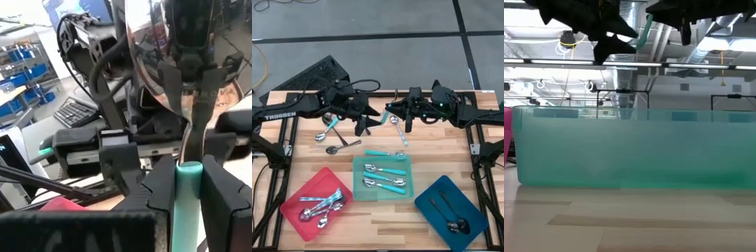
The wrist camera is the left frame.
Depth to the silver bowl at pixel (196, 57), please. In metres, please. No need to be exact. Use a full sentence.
From the viewpoint of this photo, the silver bowl at pixel (196, 57) is 0.08 metres away.
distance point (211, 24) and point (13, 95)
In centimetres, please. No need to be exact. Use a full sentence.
Point (13, 95) lies at a distance from point (211, 24) of about 268 centimetres.
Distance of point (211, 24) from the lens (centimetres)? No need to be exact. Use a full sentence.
The camera is separated from point (211, 24) by 7 centimetres.
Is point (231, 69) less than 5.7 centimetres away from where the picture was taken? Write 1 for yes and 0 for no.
0
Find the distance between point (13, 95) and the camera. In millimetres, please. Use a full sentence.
Point (13, 95) sits 2487 millimetres from the camera.
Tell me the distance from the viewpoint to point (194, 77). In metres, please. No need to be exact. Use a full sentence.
The depth of point (194, 77) is 0.08 metres.
